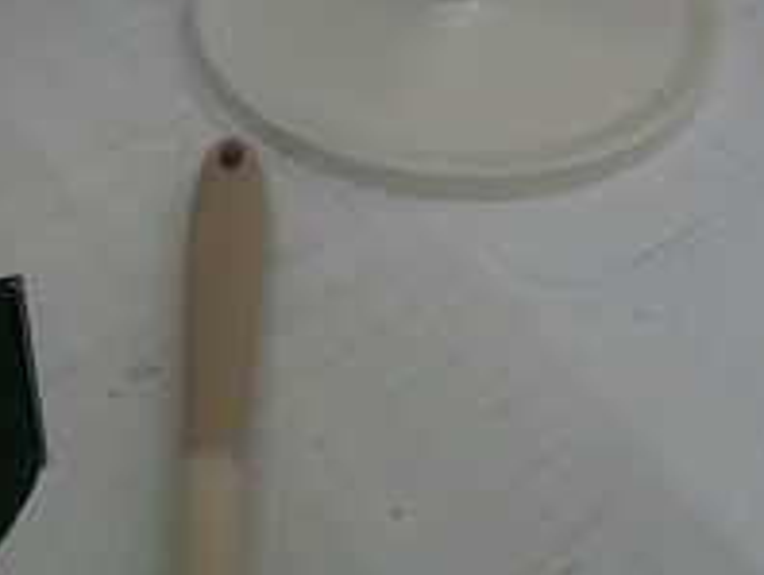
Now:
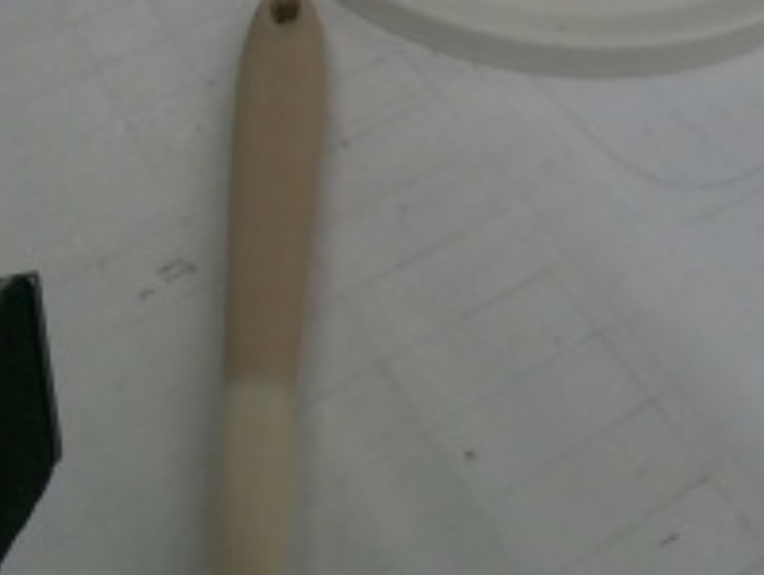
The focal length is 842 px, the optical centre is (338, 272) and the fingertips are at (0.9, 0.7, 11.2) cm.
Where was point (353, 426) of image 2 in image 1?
[295, 494]
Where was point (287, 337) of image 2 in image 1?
[236, 418]
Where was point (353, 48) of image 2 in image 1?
[288, 185]
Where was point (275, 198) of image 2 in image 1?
[224, 307]
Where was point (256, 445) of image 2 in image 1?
[211, 511]
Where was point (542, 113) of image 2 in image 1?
[446, 231]
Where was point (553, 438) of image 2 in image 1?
[466, 494]
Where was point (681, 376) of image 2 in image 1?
[571, 437]
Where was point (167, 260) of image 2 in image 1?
[133, 364]
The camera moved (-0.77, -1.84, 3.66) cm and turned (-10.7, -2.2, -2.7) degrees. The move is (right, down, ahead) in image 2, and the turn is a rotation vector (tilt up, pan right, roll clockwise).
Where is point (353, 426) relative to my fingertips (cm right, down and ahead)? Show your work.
Same point in image 1: (295, 494)
Lens distortion: small
With the camera's turn undone = (295, 494) rotated by (10.7, 2.2, 2.7) degrees = (322, 330)
Shift in y = 330 - 426 = -96 px
Pixels from centre = 330 - 272 = 58 px
Depth = (focal length × move down - pixels from centre × move ahead) / shift = (842 × (-1.84) - 58 × 3.66) / (-96) = (-1549.28 - 212.28) / (-96) = -1761.56 / (-96) = 18.3 cm
Right of the camera = (x - centre x) × depth / focal length = (353 - 338) × 18.3 / 842 = 0.3 cm
Down from the camera = (y - centre y) × depth / focal length = (426 - 272) × 18.3 / 842 = 3.3 cm
From the fingertips = (right, down, depth) - fingertips = (0.3, 3.3, 18.3) - (0.9, 0.7, 11.2) = (-0.6, 2.6, 7.1) cm
Between the fingers? no
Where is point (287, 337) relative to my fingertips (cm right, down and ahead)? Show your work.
Same point in image 1: (236, 418)
Lens distortion: small
With the camera's turn undone = (236, 418) rotated by (10.7, 2.2, 2.7) degrees = (267, 255)
Shift in y = 255 - 337 = -82 px
Pixels from centre = 255 - 272 = -17 px
Depth = (focal length × move down - pixels from centre × move ahead) / shift = (842 × (-1.84) - (-17) × 3.66) / (-82) = (-1549.28 - (-62.22)) / (-82) = -1487.06 / (-82) = 18.1 cm
Right of the camera = (x - centre x) × depth / focal length = (287 - 338) × 18.1 / 842 = -1.1 cm
Down from the camera = (y - centre y) × depth / focal length = (337 - 272) × 18.1 / 842 = 1.4 cm
From the fingertips = (right, down, depth) - fingertips = (-1.1, 1.4, 18.1) - (0.9, 0.7, 11.2) = (-2.0, 0.7, 6.9) cm
Between the fingers? no
